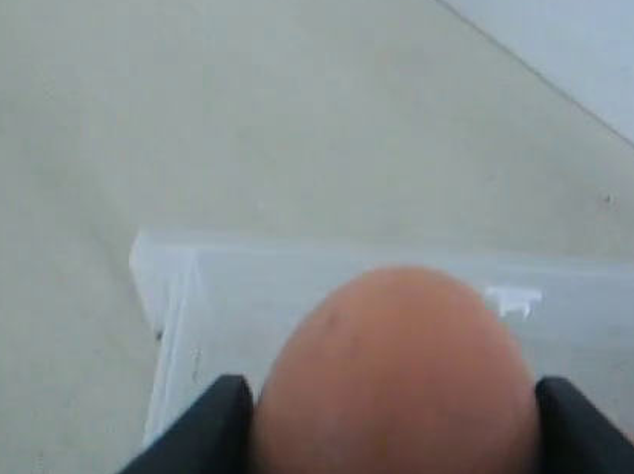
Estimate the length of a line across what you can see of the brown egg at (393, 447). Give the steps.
Physical span: about 3.7 cm
Opposite edges: (250, 446), (537, 449)
Span in the image = sqrt((537 - 250)^2 + (449 - 446)^2) = 287 px
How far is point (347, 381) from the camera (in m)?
0.09
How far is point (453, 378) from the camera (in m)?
0.09
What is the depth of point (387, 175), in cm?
44.7
